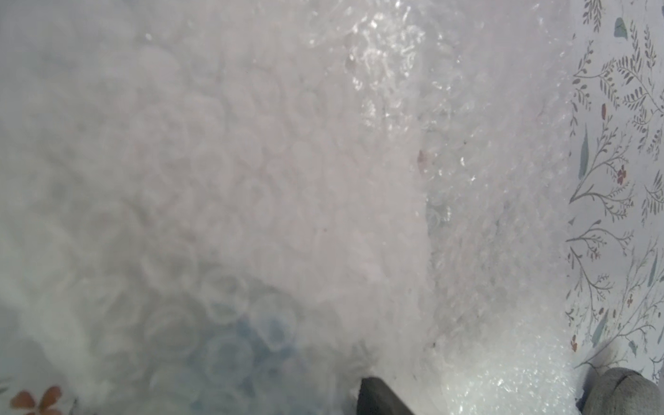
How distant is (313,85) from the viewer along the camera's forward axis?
0.317ft

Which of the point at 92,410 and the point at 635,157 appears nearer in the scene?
the point at 92,410

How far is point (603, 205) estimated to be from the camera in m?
0.284

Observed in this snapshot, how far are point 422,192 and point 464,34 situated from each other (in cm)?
5.7

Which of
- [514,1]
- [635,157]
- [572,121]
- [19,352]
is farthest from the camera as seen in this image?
[635,157]

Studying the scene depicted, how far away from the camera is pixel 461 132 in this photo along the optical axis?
143mm

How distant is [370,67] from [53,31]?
87mm

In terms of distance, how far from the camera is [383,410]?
83mm

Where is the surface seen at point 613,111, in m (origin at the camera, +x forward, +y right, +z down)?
(0.272, 0.188, -0.061)

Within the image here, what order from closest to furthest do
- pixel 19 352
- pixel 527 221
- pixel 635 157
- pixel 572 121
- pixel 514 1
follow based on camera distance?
pixel 19 352
pixel 514 1
pixel 527 221
pixel 572 121
pixel 635 157

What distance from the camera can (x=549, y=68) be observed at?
0.199m

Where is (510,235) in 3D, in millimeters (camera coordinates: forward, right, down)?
(184, 86, 14)

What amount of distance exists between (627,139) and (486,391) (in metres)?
0.215

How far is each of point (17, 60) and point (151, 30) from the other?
3.0 cm

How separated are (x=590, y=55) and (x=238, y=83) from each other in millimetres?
240

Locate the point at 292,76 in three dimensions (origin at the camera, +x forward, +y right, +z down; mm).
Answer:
(92, -12, -35)

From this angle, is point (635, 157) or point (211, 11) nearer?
point (211, 11)

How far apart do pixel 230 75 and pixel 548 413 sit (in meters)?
0.282

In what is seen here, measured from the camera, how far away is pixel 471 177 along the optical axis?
151mm

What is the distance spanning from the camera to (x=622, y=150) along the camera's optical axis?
0.291 m

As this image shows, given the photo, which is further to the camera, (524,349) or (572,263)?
(572,263)

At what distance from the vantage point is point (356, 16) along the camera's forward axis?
0.101m

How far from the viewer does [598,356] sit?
0.316 metres
